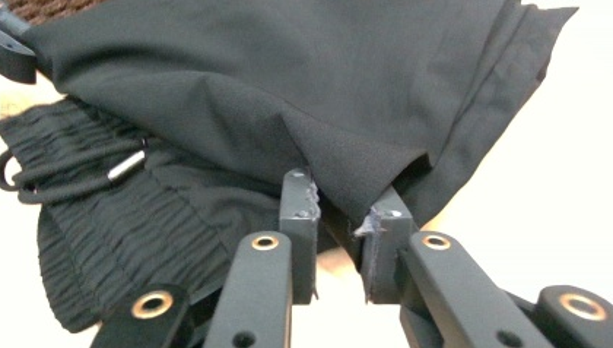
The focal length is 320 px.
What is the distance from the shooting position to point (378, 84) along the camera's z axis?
17.9 cm

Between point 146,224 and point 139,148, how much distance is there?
5.0 cm

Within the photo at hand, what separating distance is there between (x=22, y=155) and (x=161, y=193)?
8.5cm

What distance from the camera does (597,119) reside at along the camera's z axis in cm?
15.8

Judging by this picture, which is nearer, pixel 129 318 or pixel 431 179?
pixel 129 318

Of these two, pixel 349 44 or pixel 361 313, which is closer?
pixel 361 313

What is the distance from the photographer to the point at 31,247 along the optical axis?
193mm

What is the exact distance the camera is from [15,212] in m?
0.215

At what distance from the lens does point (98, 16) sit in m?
0.197

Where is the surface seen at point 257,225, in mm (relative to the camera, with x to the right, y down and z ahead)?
(-22, 23, 141)

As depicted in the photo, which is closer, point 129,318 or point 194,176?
point 129,318

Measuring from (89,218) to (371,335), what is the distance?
141mm

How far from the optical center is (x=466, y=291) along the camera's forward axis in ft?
0.184

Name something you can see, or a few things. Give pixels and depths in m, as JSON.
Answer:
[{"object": "loose drawcord", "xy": [56, 177], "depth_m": 0.158}]

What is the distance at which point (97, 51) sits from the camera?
184 millimetres

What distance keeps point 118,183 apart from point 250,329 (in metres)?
0.144

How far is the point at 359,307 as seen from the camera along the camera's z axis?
0.435ft

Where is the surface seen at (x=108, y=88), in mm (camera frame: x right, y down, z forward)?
(-105, -45, 166)
